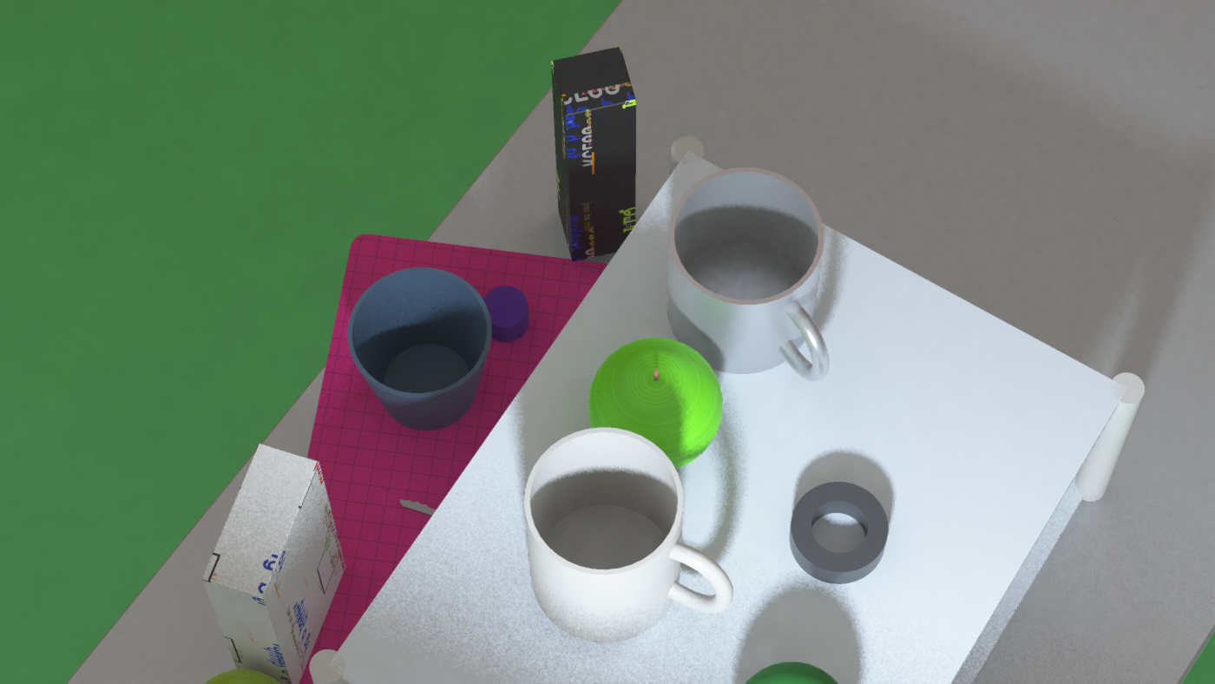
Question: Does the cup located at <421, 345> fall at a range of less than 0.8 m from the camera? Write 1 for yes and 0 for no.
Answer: 0

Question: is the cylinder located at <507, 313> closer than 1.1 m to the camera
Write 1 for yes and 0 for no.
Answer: 0

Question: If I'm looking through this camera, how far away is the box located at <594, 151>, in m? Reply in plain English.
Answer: Roughly 1.75 m from the viewpoint.

